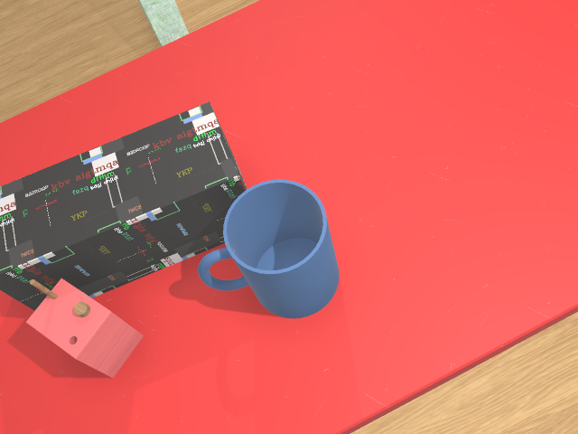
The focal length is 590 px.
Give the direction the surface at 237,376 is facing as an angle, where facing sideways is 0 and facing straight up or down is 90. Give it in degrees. 90°.
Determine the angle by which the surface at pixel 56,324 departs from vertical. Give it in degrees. 90°.
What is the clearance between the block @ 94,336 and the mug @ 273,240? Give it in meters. 0.08 meters.
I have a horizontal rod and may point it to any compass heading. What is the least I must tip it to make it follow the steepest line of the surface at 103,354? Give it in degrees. 90°.
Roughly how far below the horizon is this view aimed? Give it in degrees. 61°.
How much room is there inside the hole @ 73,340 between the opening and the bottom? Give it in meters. 0.01 meters.
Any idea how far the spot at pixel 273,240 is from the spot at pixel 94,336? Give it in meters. 0.19 meters.
